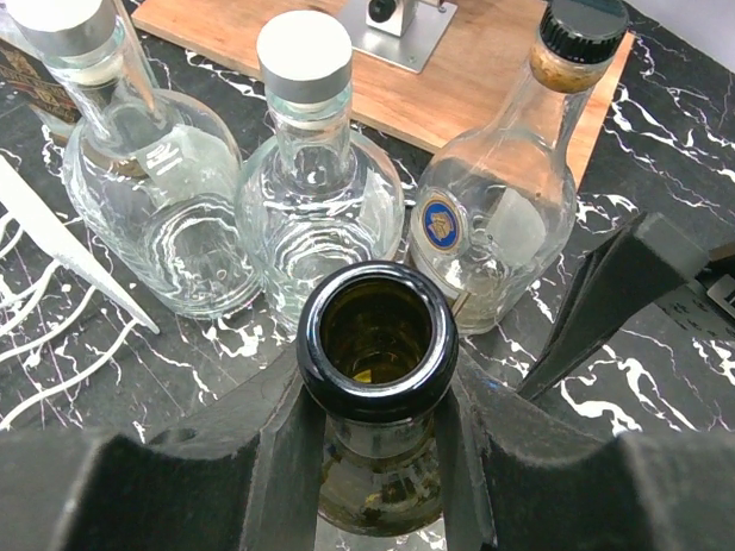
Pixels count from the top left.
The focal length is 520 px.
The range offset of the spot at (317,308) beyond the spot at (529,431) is 3.1cm.
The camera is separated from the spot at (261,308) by 39.4cm.
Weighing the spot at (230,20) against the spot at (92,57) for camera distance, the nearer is the spot at (92,57).
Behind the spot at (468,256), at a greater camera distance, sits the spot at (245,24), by 22.2cm.
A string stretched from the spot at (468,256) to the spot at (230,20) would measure 37.0cm.
